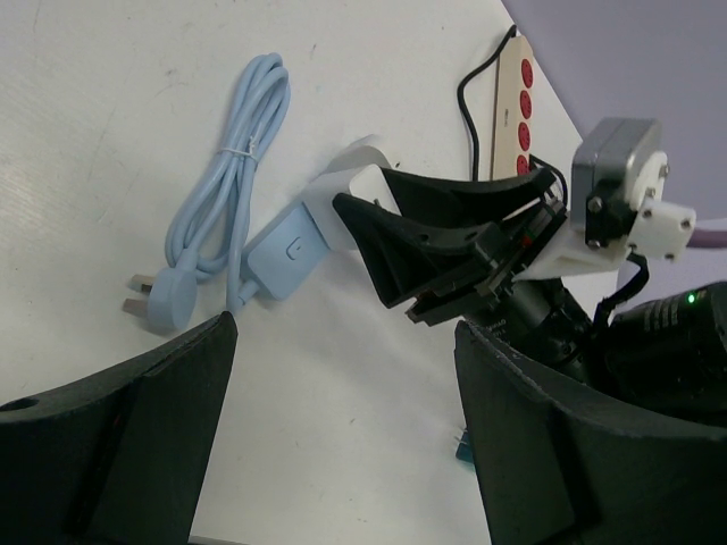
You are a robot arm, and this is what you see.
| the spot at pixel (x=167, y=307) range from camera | 0.26 metres |
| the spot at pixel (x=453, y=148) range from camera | 0.51 metres |
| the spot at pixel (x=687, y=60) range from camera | 0.59 metres |
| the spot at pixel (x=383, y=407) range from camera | 0.42 metres |
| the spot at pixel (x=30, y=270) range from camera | 0.24 metres |
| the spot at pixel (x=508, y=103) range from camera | 0.56 metres |
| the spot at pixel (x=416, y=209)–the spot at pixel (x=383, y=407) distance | 0.21 metres |
